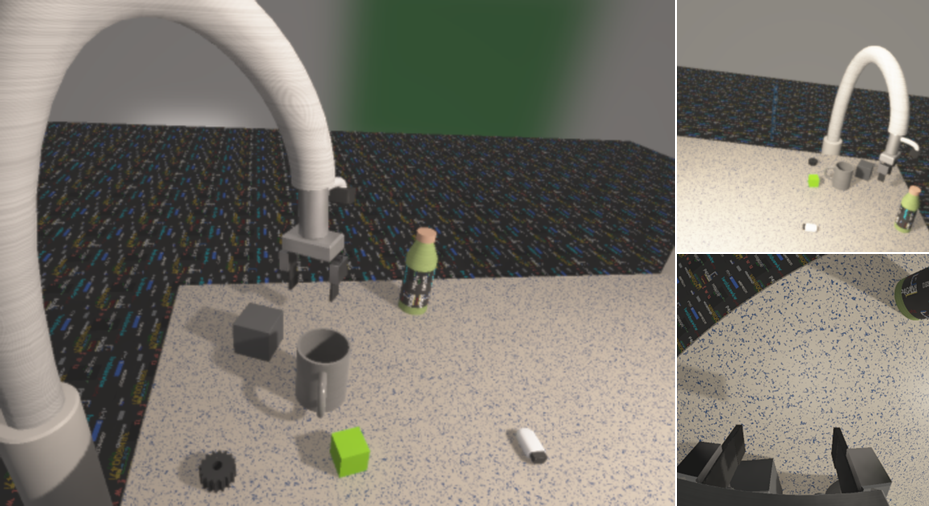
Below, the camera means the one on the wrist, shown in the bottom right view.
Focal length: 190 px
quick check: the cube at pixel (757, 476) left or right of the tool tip left
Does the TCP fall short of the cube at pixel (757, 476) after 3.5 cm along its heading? no
